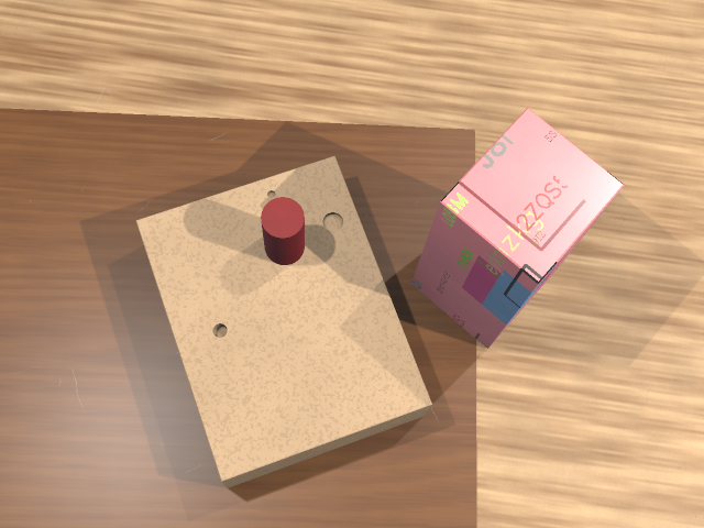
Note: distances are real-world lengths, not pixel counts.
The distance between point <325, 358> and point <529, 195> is 16.2 centimetres.
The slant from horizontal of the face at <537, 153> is 0 degrees.
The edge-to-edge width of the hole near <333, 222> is 1.3 centimetres.
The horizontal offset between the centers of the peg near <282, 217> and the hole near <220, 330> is 6.5 centimetres.
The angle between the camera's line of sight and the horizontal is 73 degrees.
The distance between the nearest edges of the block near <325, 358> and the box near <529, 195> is 2.4 centimetres.
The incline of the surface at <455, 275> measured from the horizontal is 90 degrees.
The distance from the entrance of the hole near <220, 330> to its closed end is 0.8 centimetres.
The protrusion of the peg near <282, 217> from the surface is 5.2 centimetres.
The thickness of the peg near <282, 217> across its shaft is 2.4 centimetres.
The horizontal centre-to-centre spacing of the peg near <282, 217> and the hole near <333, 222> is 3.3 centimetres.
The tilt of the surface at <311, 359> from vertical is 90 degrees.
